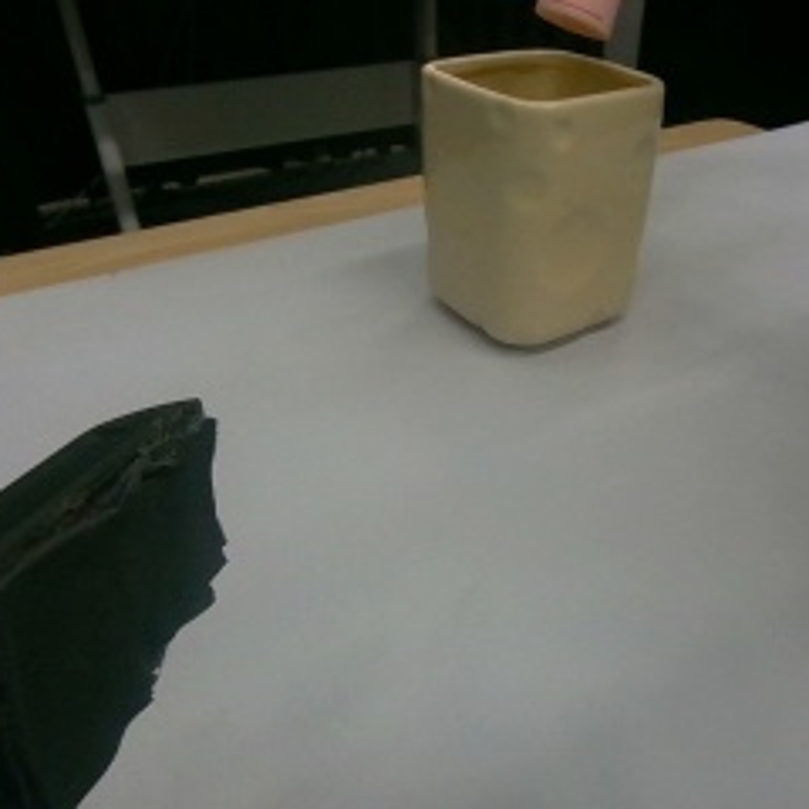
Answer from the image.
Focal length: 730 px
Q: Teleop here, how wide is the cup so I can set the jaws in mm? Just the number.
A: 101
Q: Depth reading at the cup in mm? Just the number.
A: 286
